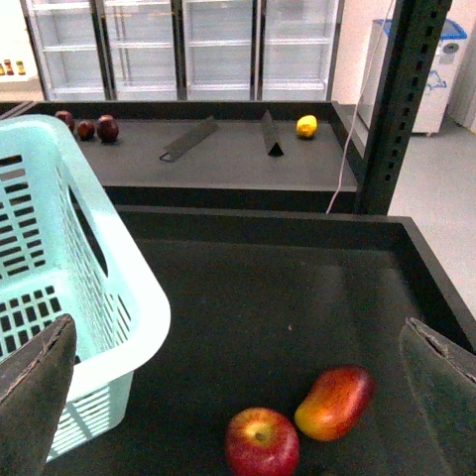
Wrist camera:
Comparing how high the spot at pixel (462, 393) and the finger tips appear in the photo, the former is lower.
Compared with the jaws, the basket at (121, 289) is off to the left.
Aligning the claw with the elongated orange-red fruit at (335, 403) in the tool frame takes 14.3 centimeters to the right and 32.3 centimeters down.
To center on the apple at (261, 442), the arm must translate right.
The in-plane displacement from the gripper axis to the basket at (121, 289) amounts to 6.4 centimeters to the left and 8.7 centimeters down.
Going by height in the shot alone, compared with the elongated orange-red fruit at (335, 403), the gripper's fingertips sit higher.
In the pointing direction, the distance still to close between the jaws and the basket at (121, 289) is 13.4 centimeters.
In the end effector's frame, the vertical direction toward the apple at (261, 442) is down.
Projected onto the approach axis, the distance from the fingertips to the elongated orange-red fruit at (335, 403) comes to 22.9 centimeters.
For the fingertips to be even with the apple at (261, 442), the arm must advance 17.5 centimeters.
